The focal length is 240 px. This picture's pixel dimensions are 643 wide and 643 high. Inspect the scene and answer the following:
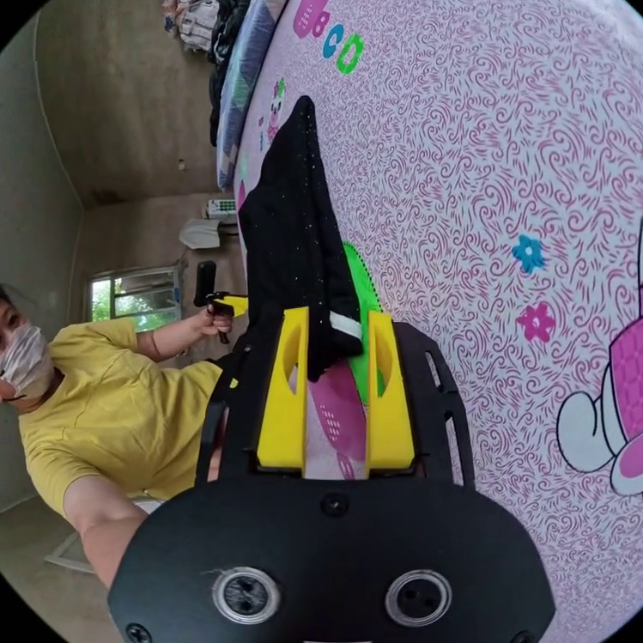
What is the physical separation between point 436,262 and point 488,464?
110mm

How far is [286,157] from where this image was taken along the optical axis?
0.714 ft

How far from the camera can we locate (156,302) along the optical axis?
2.627 m

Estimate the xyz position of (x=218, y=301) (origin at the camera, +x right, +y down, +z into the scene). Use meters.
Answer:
(-0.254, -0.048, 0.574)

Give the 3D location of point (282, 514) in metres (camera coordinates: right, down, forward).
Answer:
(-0.009, 0.042, 0.043)

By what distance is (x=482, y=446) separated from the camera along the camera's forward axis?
10.0cm

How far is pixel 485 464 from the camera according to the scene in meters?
0.099

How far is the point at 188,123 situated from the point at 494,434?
10.691 feet

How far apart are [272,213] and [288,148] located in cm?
8.0

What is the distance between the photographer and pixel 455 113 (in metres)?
0.079

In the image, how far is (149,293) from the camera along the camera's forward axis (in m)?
2.601

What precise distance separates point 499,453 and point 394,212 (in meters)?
0.143

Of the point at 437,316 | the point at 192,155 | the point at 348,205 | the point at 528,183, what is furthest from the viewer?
the point at 192,155

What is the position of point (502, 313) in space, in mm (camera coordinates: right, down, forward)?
(76, -3, 86)

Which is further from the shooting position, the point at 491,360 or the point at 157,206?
the point at 157,206

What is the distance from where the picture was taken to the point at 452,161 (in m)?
0.090

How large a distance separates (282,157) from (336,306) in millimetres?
176

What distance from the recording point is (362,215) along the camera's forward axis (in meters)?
0.158

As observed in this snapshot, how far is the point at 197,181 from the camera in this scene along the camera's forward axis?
2.748 metres

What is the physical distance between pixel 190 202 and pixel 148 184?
2.093 feet

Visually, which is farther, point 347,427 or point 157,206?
point 157,206

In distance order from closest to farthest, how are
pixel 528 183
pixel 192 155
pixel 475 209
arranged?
1. pixel 528 183
2. pixel 475 209
3. pixel 192 155

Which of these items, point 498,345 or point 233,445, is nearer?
point 233,445
